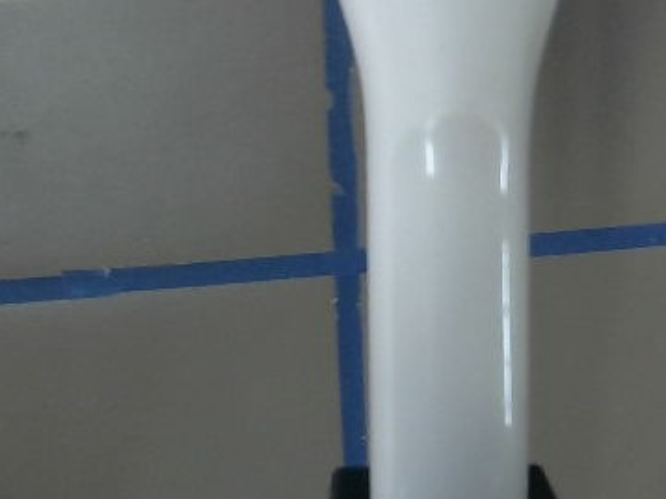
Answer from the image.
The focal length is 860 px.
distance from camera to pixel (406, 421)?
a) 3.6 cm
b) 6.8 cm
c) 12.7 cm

c

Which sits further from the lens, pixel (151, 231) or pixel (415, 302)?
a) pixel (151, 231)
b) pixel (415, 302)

a

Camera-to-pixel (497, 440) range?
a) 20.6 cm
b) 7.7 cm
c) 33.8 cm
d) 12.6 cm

d

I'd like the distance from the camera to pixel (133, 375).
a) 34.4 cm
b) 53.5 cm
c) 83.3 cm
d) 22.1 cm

a

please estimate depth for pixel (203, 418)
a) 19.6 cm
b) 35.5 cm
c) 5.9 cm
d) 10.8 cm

b

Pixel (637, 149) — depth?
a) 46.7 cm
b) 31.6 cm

b

